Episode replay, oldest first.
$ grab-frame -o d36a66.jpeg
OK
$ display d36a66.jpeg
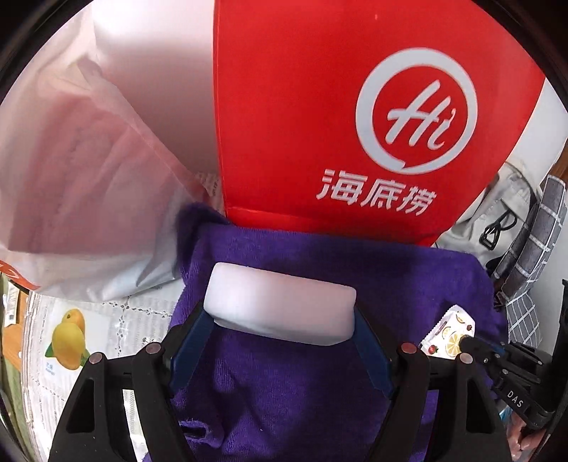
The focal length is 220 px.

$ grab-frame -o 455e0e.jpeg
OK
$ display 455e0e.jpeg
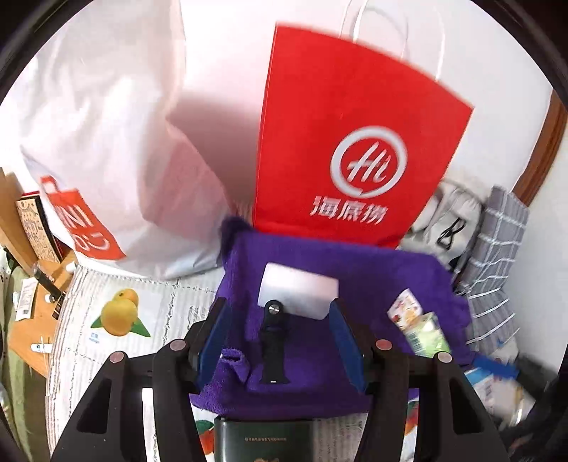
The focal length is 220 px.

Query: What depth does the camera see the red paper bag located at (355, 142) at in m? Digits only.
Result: 0.184
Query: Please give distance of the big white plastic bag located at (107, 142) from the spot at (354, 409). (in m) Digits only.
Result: 0.291
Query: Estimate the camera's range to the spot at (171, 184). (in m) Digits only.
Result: 0.155
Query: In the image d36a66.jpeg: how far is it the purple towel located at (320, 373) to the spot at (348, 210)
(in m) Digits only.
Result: 0.131
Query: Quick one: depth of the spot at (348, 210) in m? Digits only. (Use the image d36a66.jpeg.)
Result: 0.157
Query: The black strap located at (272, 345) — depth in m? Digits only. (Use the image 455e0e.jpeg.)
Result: 0.218
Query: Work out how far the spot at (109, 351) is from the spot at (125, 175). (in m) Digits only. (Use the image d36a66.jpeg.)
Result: 0.151
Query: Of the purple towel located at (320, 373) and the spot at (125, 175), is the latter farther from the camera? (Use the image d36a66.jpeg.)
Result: No
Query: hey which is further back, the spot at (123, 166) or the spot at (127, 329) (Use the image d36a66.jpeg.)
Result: spot at (127, 329)
